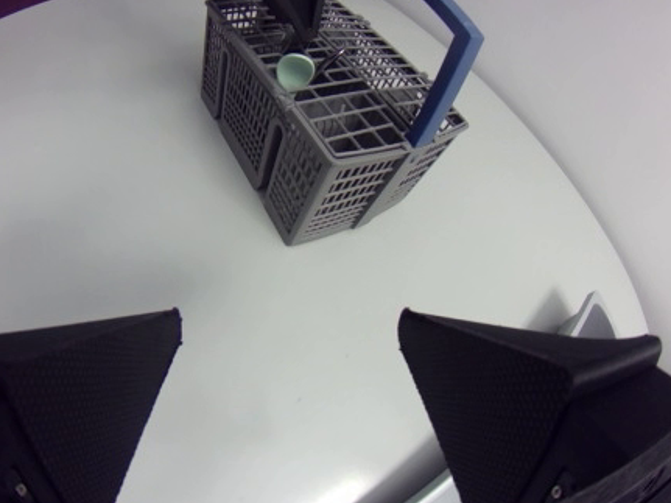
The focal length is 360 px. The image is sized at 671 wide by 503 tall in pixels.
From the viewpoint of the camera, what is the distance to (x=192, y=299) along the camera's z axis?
0.25 m

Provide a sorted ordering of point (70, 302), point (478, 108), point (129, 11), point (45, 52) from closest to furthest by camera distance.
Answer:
point (70, 302) < point (45, 52) < point (129, 11) < point (478, 108)

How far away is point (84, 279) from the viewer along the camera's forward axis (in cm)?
22.5

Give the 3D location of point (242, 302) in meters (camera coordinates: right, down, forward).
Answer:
(-0.071, 0.040, 0.265)

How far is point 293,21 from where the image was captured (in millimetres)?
205

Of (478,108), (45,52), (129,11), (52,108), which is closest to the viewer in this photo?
(52,108)

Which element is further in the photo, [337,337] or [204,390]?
[337,337]

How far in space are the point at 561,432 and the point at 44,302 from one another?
0.30 m

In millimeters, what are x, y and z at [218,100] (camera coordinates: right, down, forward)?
(-107, -141, 297)

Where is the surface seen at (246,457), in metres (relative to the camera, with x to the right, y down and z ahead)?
(-0.058, 0.147, 0.215)

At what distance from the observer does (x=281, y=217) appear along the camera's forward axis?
28.8cm

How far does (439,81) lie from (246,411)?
253 mm

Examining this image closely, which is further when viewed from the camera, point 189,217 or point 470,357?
point 189,217

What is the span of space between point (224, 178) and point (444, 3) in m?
0.24

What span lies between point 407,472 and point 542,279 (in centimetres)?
29.1

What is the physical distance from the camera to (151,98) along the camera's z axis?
322 millimetres

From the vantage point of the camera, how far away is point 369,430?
0.829 feet

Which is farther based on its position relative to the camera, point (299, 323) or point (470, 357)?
point (299, 323)

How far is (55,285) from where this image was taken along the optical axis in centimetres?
21.2

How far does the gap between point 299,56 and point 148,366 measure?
0.624 ft

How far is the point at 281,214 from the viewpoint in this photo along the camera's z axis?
28.6cm

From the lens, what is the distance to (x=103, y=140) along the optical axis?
0.28 metres

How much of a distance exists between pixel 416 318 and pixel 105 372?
7.9 cm
